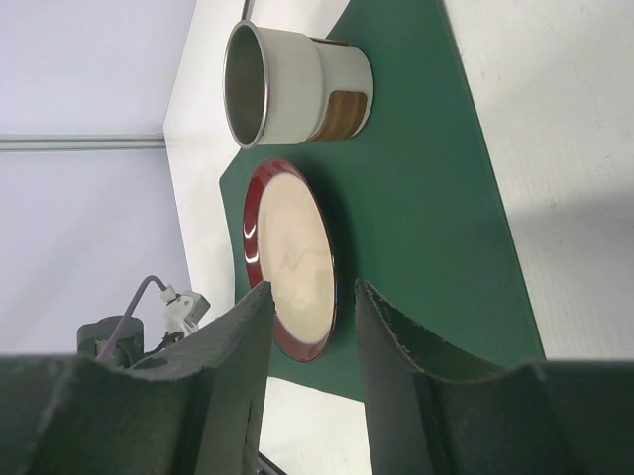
[request] Seen in this image, does the gripper lie right or left of the placemat at (408,195)?
[reply] left
[request] Hey, how would you shift the cup at (295,88) so it ends up where the plate at (284,235) is? Use the camera's left/right, up/down and forward/back. (in cm) Positive means left and up and forward.
[reply] +2.1, -8.3, +17.0
[request] Starting from the placemat at (408,195), which way in the image do you go to reach the cup: up or down?
[reply] up
[request] In this wrist-camera image, is the placemat at (408,195) closer to the camera than the plate at (284,235) or farther from it?
[reply] closer
